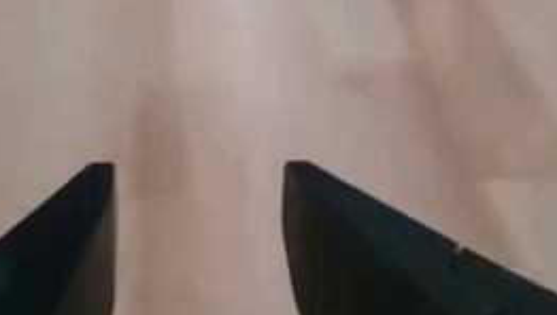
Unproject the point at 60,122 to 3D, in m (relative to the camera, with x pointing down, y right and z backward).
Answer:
(-0.015, -0.100, -0.305)

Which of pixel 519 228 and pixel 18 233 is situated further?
pixel 519 228

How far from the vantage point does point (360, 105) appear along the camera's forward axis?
334 mm

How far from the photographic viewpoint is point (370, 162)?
30.8 cm

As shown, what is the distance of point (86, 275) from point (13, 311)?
1.5 cm

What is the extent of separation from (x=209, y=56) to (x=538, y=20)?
0.181m

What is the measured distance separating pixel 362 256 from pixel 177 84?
0.859 ft

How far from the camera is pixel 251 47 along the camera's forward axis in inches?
14.06

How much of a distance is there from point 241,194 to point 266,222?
17mm

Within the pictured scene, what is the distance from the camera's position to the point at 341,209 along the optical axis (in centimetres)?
9.0

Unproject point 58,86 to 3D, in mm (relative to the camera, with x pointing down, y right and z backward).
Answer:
(-34, -106, -321)

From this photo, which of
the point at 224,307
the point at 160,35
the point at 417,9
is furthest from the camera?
the point at 417,9

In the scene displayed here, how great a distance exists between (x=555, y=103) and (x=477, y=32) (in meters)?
0.058

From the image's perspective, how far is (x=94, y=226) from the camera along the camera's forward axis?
0.081 m

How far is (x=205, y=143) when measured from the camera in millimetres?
305

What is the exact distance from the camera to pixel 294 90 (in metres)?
0.337

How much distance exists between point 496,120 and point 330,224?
0.266 meters

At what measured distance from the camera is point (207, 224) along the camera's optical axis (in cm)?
27.5

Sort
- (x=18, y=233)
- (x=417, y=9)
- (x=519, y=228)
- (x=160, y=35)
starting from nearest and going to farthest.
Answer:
1. (x=18, y=233)
2. (x=519, y=228)
3. (x=160, y=35)
4. (x=417, y=9)

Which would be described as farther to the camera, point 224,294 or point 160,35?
point 160,35

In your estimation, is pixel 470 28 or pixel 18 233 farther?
pixel 470 28

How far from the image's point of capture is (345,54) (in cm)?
36.0

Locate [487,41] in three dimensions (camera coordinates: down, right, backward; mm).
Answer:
(-61, 106, -380)
